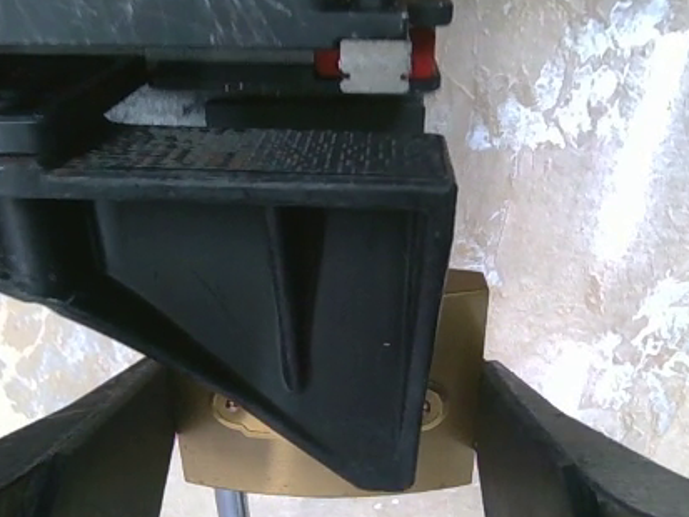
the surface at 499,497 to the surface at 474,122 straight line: 15.3 centimetres
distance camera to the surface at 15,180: 8.4 centimetres
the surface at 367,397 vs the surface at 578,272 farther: The surface at 578,272
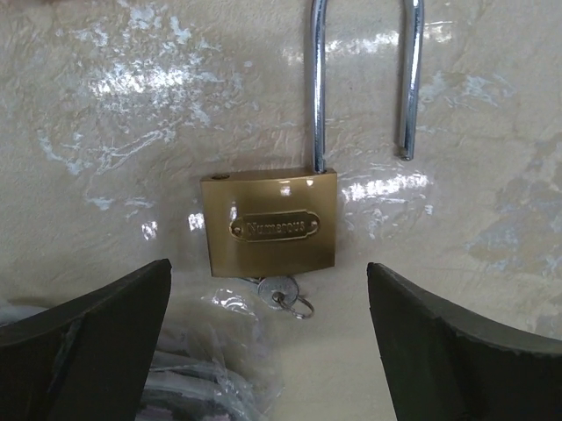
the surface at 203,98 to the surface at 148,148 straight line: 3.1 centimetres
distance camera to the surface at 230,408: 15.3 centimetres
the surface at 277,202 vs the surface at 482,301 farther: The surface at 482,301
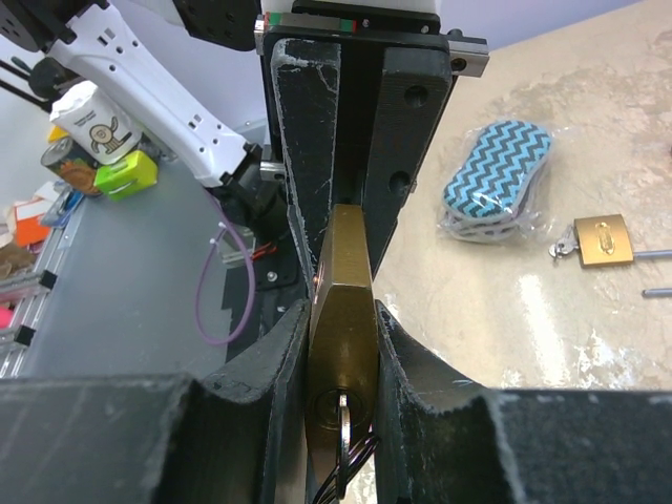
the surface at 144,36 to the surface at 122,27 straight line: 32.4 centimetres
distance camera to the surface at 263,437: 6.2 centimetres
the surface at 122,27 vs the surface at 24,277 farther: The surface at 24,277
